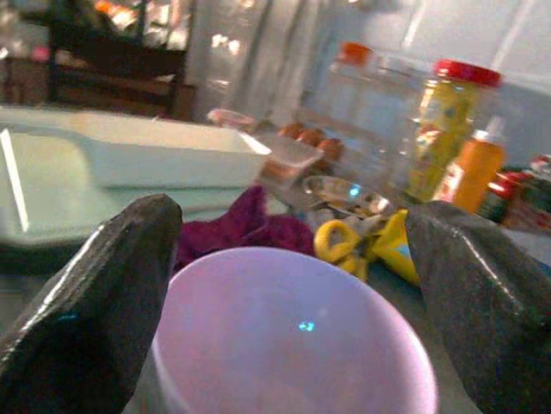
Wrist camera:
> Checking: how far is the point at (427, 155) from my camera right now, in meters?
0.589 meters.
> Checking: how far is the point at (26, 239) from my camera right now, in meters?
0.241 meters.
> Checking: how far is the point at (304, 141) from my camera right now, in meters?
0.682 meters.
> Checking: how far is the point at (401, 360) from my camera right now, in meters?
0.181 meters.
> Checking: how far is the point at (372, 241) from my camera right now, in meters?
0.356 meters.
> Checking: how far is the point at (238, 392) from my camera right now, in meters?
0.184 meters.
